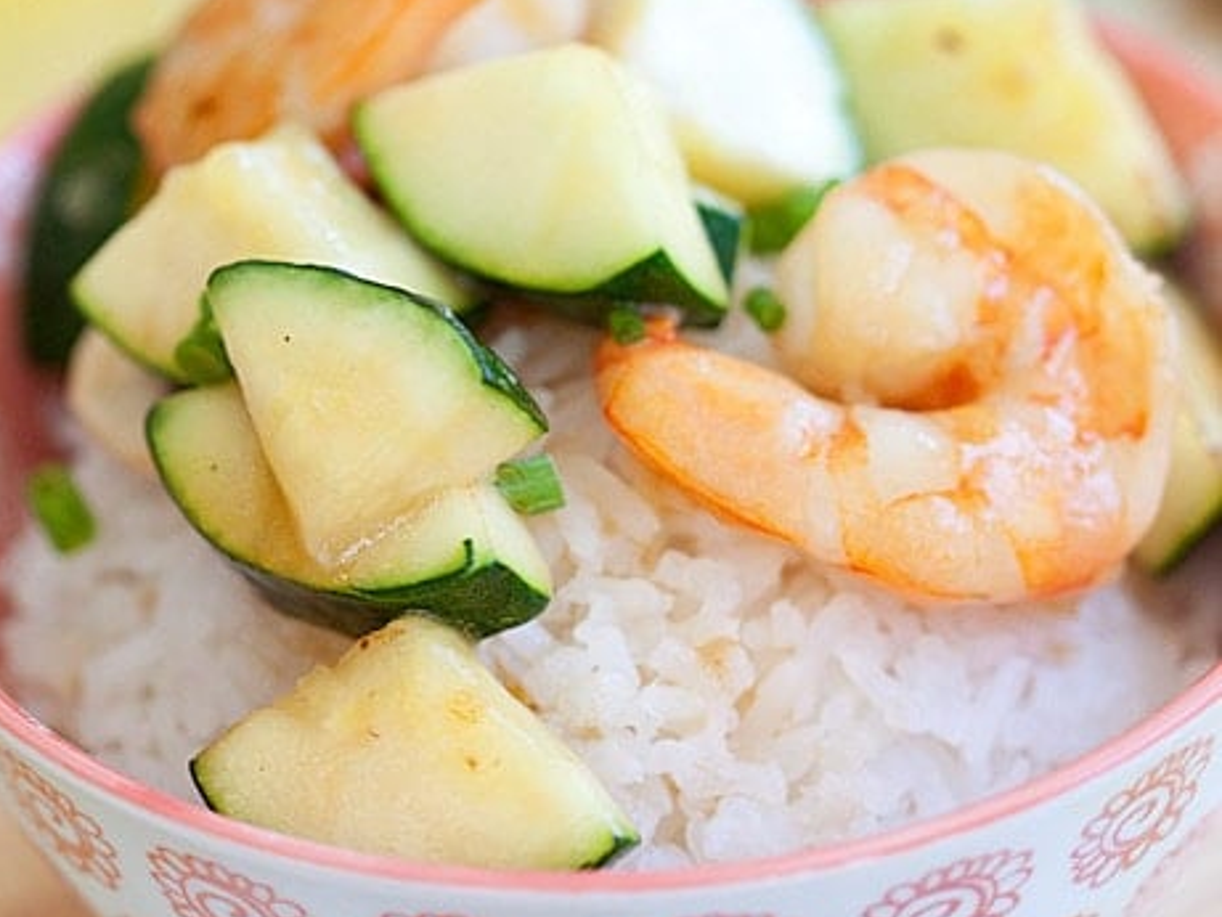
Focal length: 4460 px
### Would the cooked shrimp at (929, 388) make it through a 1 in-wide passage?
No.

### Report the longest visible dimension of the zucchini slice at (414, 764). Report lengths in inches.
1.3

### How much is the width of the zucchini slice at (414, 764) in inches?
0.7

